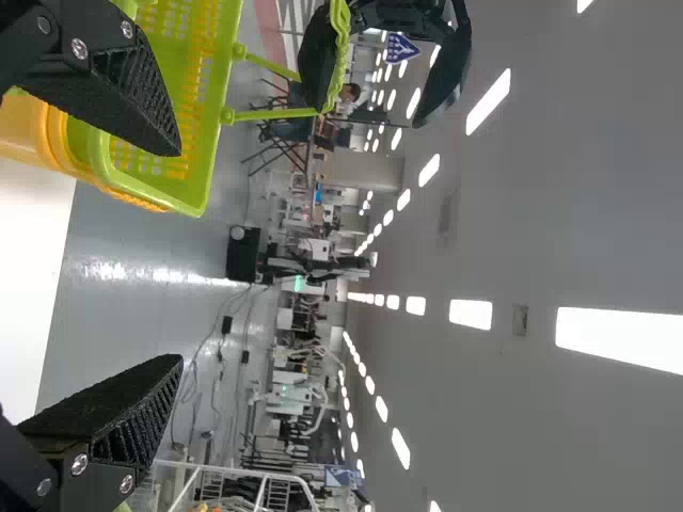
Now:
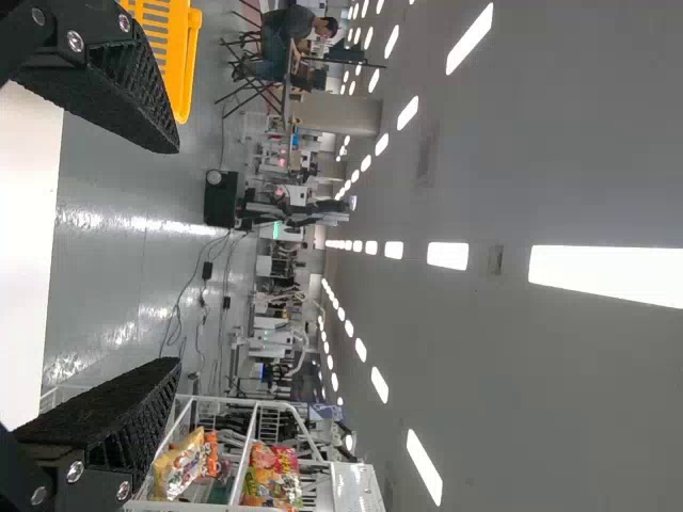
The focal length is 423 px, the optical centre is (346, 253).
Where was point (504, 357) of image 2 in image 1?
[532, 426]
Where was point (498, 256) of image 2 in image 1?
[523, 317]
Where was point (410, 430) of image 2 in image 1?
[433, 502]
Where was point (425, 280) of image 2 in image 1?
[447, 338]
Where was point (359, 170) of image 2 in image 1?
[381, 224]
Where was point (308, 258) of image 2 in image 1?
[330, 311]
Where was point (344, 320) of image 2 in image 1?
[365, 376]
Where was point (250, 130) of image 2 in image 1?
[275, 187]
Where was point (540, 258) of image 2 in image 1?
[566, 320]
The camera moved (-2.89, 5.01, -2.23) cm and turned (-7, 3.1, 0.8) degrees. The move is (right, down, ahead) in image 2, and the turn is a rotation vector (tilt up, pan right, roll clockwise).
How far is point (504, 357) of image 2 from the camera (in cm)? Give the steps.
Same point in image 1: (532, 426)
Lens distortion: small
Corrected for the turn = (532, 426) rotated by (7, -3.1, -0.8) degrees = (500, 363)
Parallax in y = 363 − 357 = 6 px, too small to triangulate
Depth by eye ≈ 330.7 cm
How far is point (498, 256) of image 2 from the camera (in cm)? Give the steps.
Same point in image 1: (523, 317)
Lens distortion: small
Corrected for the turn = (523, 317) rotated by (7, -3.1, -0.8) degrees = (495, 262)
Parallax in y = 262 − 256 = 6 px, too small to triangulate
Depth by eye ≈ 355.2 cm
